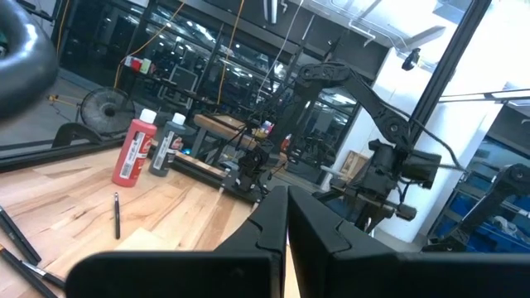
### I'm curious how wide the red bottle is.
1.9 in

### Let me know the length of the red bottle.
6.5 in

